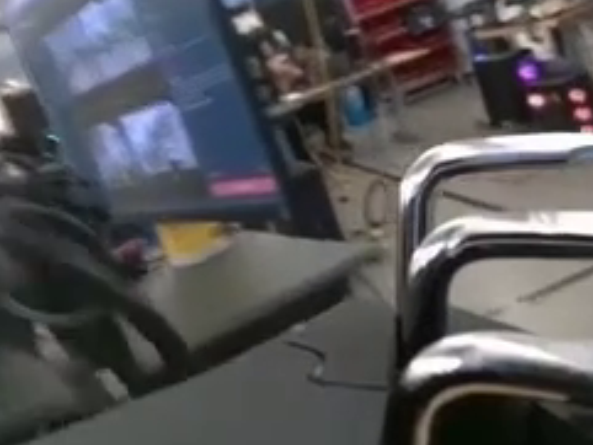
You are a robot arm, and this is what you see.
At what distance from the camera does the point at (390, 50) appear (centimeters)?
546.2 cm
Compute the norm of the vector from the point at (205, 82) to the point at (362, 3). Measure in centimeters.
463.3 cm
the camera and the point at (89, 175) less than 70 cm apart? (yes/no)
No
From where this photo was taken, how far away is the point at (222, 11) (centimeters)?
85.7 cm
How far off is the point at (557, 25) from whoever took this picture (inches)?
201.3 in
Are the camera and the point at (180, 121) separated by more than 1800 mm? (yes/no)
No
